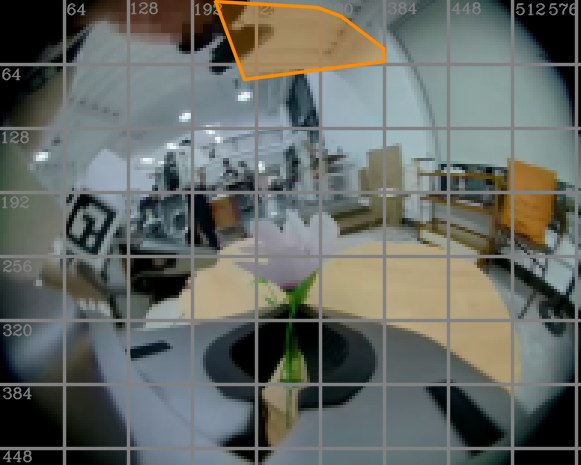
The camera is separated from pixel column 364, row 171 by 1.9 m.
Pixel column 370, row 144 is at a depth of 1.6 m.
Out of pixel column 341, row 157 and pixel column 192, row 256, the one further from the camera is pixel column 341, row 157.
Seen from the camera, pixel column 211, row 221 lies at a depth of 1.5 m.
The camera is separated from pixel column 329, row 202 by 2.2 m.
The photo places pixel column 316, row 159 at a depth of 2.1 m.
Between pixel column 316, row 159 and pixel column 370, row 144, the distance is 0.9 m.
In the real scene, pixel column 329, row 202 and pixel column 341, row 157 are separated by 0.8 m, point to point.
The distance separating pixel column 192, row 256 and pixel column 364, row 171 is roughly 2.4 m.
